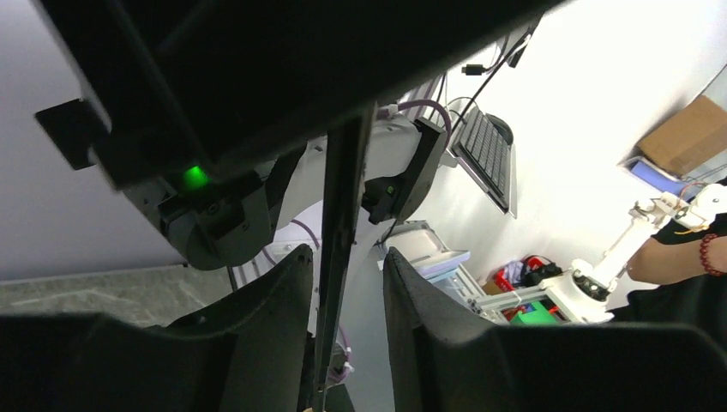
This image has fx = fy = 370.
How far from the camera would you say the spot at pixel (x=207, y=66) is?
62 millimeters.

Is the spot at pixel (x=206, y=240) in front of the spot at pixel (x=673, y=118), as seen from the camera? Return a boolean.
True

The spot at pixel (x=39, y=131) is how far from the camera?
480 millimeters.

Checking: how far is the spot at pixel (x=188, y=358) from my camera right now?
47 millimeters.

how far away is the spot at pixel (x=455, y=48) from the camera in this shot
44 millimeters.

Depth estimate for the spot at pixel (x=171, y=199), please.
184 millimeters.

Calculate the distance from the spot at pixel (x=171, y=199) to the spot at pixel (x=455, y=48).
176 millimeters.

